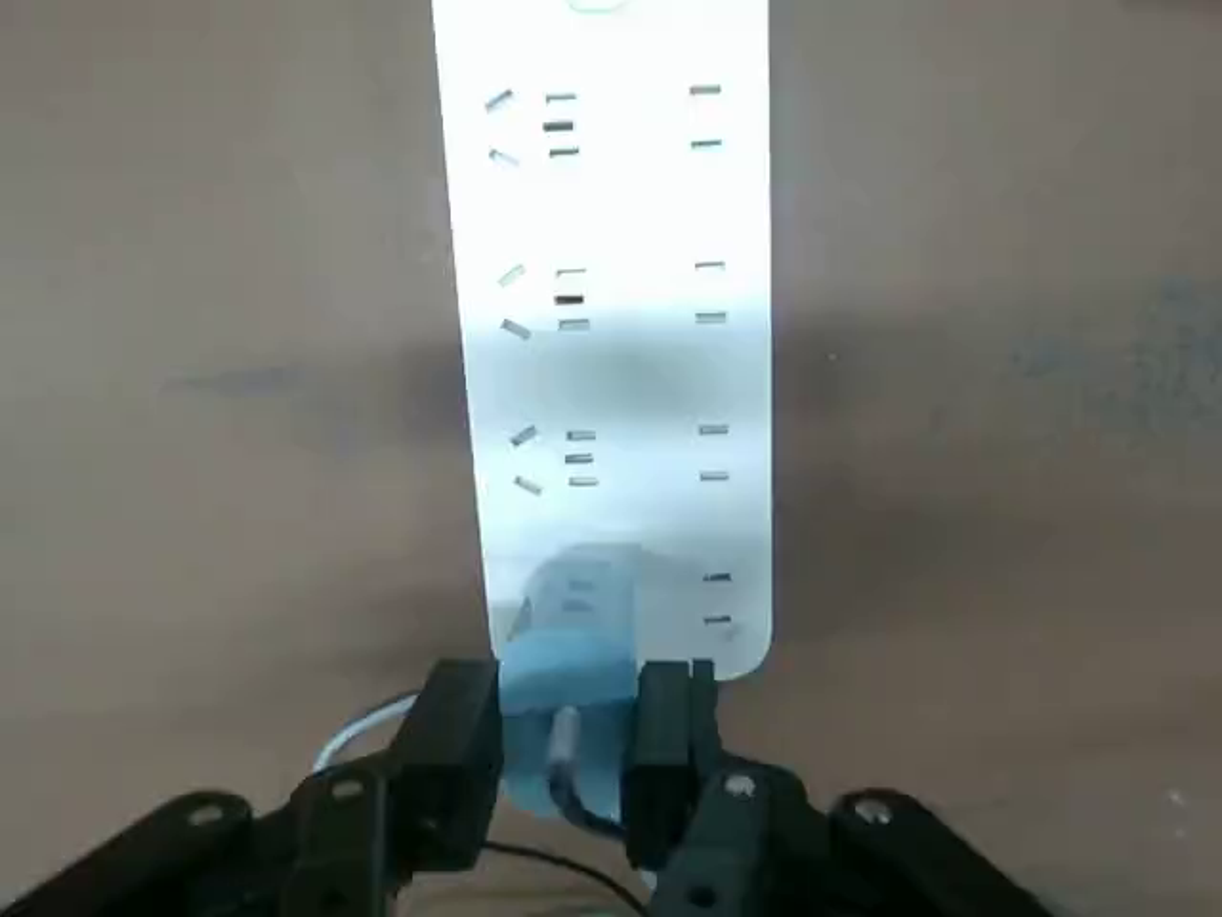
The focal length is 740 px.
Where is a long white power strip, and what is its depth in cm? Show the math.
Pixel: (604, 119)
Endpoints: (464, 340), (770, 336)
Size in the image = √((770 - 464)² + (340 - 336)²) = 306 px
Actual size ≈ 8.3 cm
Distance from the camera = focal length · actual size / size in the image = 740 · 8.3 / 306 = 20.1 cm
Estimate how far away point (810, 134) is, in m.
0.198
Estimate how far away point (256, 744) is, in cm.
24.4
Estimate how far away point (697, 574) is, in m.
0.212
